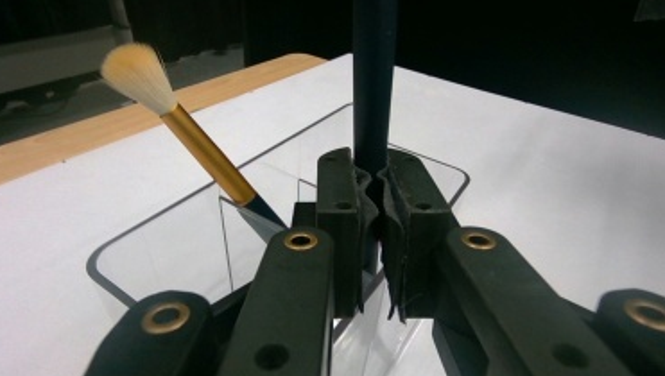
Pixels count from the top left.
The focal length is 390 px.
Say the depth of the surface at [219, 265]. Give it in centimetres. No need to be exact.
approximately 14 cm

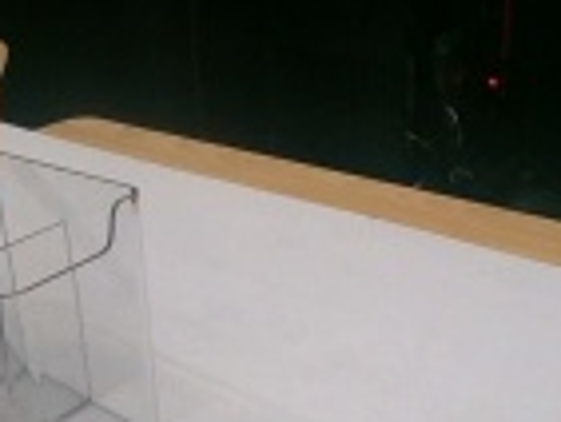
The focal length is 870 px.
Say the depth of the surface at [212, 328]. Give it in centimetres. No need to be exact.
approximately 40 cm

